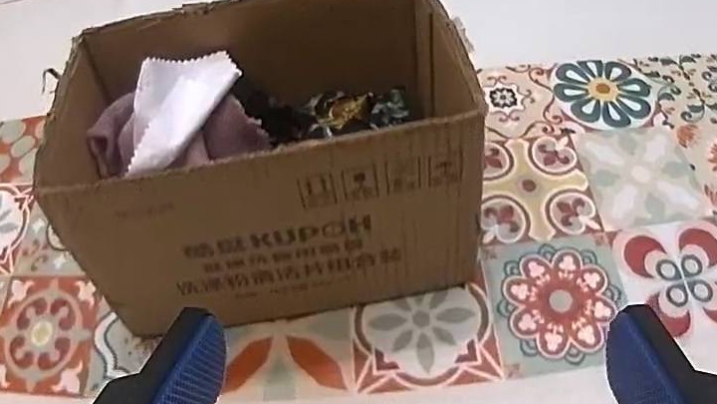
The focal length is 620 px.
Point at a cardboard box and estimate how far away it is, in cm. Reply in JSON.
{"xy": [368, 215], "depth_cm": 32.0}
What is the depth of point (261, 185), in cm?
28.7
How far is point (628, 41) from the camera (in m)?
0.583
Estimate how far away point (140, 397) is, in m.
0.085
